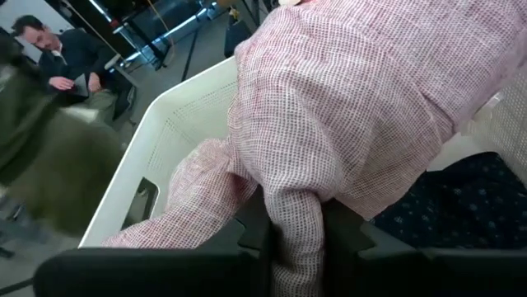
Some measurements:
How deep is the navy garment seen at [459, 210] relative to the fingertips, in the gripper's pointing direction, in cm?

~8.3 cm

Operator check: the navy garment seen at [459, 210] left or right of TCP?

Right

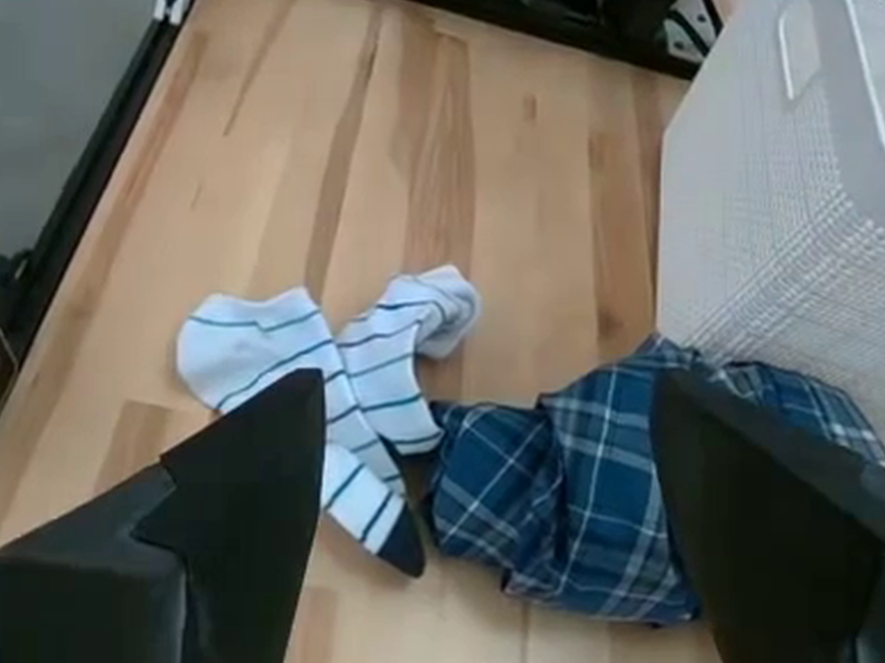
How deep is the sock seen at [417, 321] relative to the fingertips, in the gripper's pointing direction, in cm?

~24.9 cm

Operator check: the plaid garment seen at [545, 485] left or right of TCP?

Right

